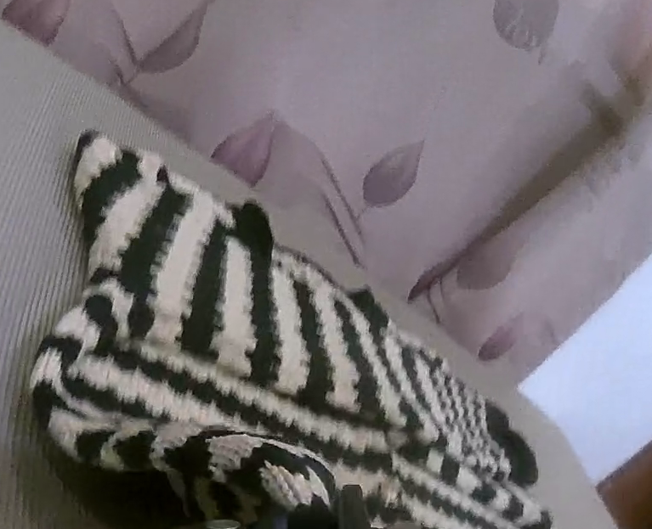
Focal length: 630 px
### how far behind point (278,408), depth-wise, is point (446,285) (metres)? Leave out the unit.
0.390

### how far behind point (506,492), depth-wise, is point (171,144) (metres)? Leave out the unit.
0.081

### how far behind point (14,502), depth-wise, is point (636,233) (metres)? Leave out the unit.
0.553

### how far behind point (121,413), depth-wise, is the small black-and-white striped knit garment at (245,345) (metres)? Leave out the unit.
0.091

